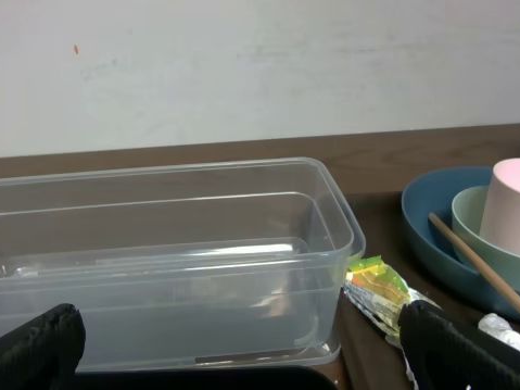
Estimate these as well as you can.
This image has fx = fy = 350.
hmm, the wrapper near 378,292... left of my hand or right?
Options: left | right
right

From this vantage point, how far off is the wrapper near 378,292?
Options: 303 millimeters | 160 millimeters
303 millimeters

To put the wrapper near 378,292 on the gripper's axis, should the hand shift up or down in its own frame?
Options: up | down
down

